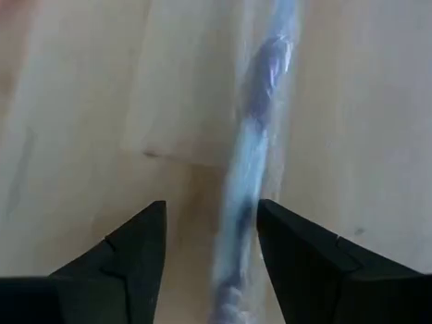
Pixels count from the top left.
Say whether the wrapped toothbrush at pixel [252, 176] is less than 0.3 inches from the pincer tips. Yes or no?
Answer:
no
